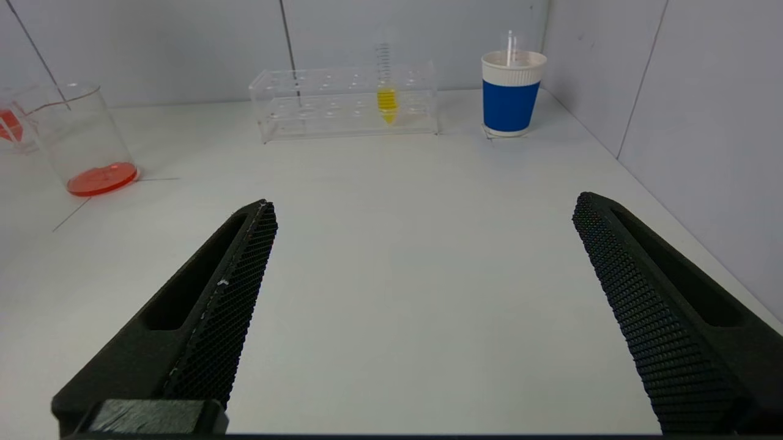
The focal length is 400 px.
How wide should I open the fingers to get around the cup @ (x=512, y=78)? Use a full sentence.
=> The physical width of the cup @ (x=512, y=78) comes out to 6.3 centimeters.
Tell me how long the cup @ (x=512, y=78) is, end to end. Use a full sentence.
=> The span of the cup @ (x=512, y=78) along its longest direction is 10.4 centimeters.
